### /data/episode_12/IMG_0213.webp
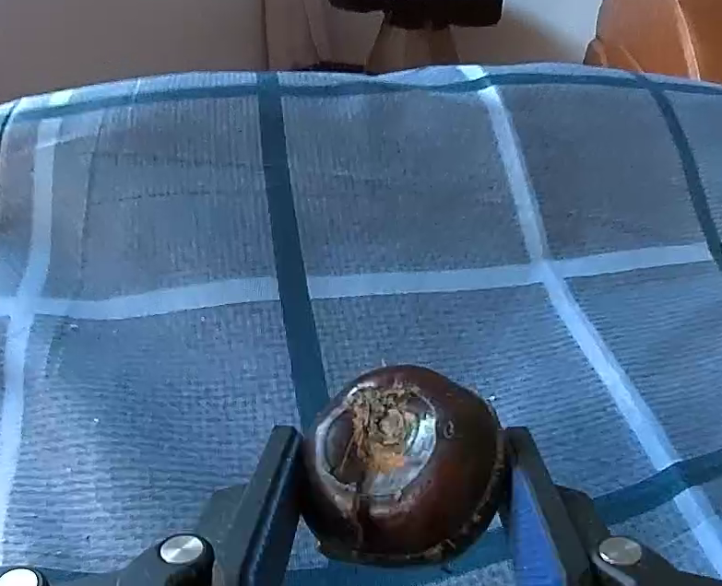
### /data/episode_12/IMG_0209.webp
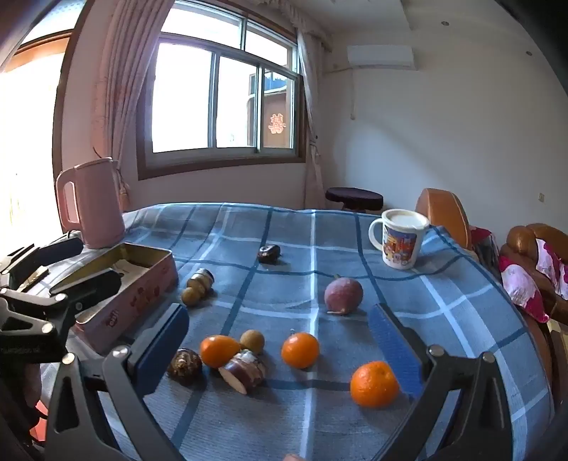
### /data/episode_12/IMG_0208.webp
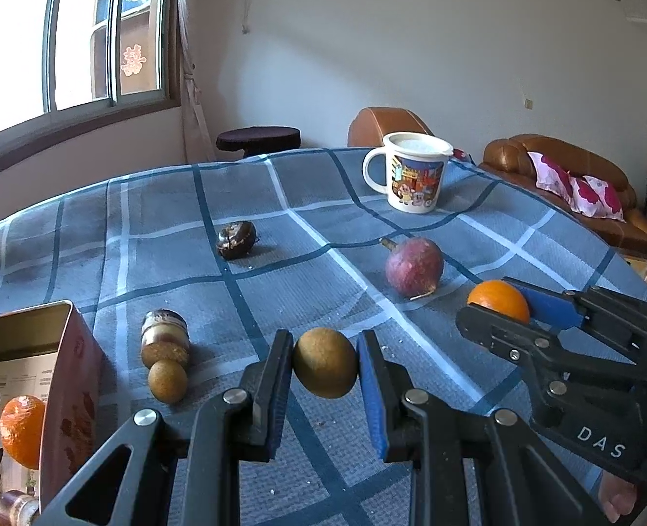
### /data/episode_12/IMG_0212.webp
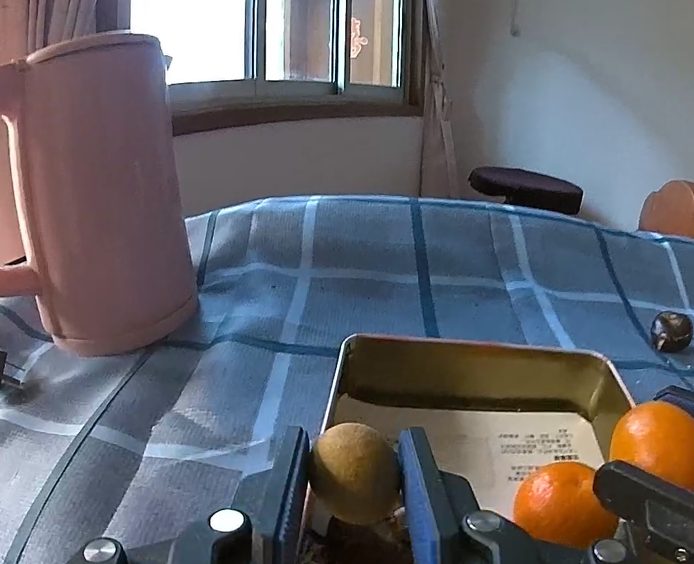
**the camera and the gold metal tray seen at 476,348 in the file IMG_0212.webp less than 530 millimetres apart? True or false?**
true

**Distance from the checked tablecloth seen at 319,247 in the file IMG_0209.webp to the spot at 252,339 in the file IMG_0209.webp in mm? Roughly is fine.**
283

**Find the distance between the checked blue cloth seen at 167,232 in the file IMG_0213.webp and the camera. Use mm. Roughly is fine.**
214

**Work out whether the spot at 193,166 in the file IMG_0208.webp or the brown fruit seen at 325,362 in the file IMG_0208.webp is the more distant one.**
spot at 193,166 in the file IMG_0208.webp

